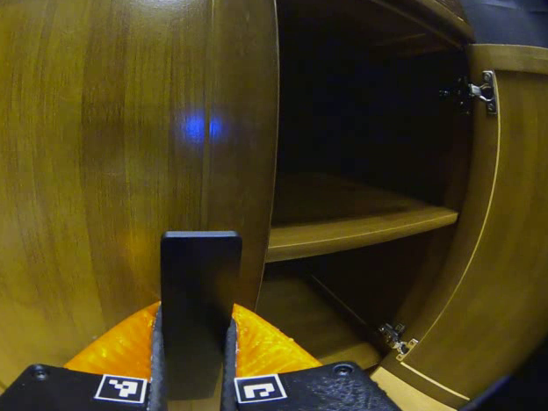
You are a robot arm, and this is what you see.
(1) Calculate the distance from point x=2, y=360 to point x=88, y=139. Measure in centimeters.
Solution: That's roughly 22.9 cm.
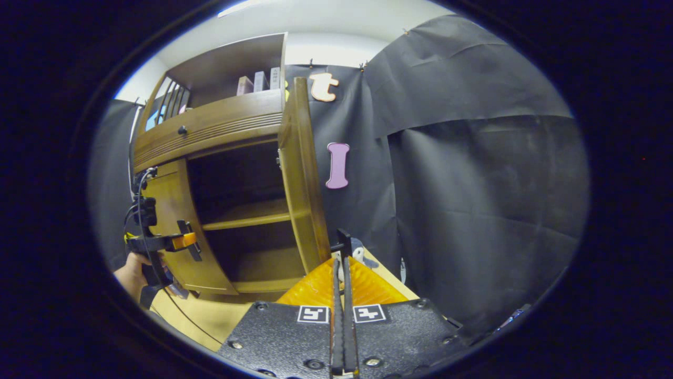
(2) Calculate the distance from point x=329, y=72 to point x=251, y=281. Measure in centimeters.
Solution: That's roughly 157.0 cm.
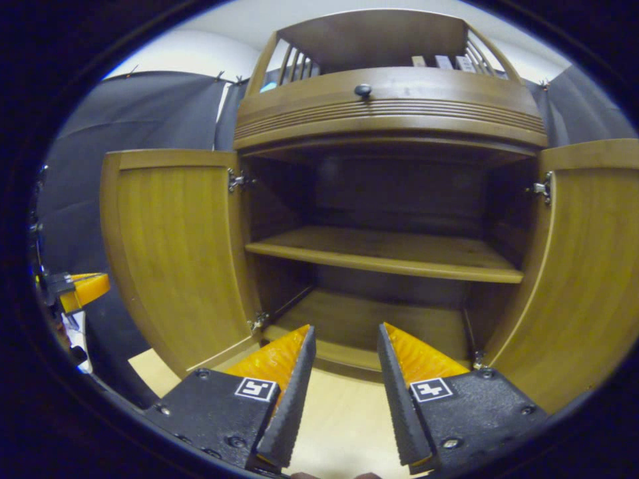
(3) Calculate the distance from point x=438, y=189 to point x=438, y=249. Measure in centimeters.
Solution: That's roughly 22.3 cm.
